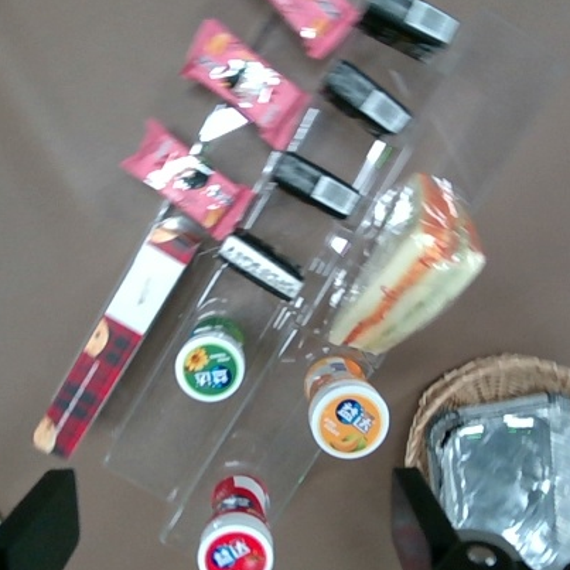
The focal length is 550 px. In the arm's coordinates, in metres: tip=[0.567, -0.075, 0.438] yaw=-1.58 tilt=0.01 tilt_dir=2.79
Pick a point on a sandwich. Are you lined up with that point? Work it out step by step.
Sandwich: pixel (409, 269)
Where the gripper would land: (268, 278)
Gap right in the picture ≈ 0.097 m
Gap up in the picture ≈ 0.034 m
Picture right, in the arm's axes = (cos(yaw), sin(yaw)) = (cos(-1.58), sin(-1.58)) = (-0.009, -1.000)
Picture up, in the arm's axes = (-sin(yaw), cos(yaw)) = (1.000, -0.009)
Move = gap right × picture right + gap up × picture up = 0.097 × (-0.009, -1.000) + 0.034 × (1.000, -0.009) = (0.033, -0.097) m
Goal = tip + move = (0.567, -0.075) + (0.033, -0.097) = (0.600, -0.172) m
Distance to move = √(0.033² + (-0.097)²) = 0.102 m
Lined up (within 0.02 m)? 0.102 ≥ 0.02, so no
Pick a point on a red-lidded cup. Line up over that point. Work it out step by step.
Red-lidded cup: pixel (235, 556)
Where the gripper would land: (268, 278)
Gap right in the picture ≈ -0.022 m
Gap up in the picture ≈ -0.171 m
Picture right, in the arm's axes = (cos(yaw), sin(yaw)) = (cos(-1.58), sin(-1.58)) = (-0.009, -1.000)
Picture up, in the arm's axes = (-sin(yaw), cos(yaw)) = (1.000, -0.009)
Move = gap right × picture right + gap up × picture up = -0.022 × (-0.009, -1.000) + (-0.171) × (1.000, -0.009) = (-0.171, 0.024) m
Goal = tip + move = (0.567, -0.075) + (-0.171, 0.024) = (0.396, -0.051) m
Distance to move = √((-0.171)² + 0.024²) = 0.173 m
Lined up already (within 0.02 m)? 0.173 ≥ 0.02, so no
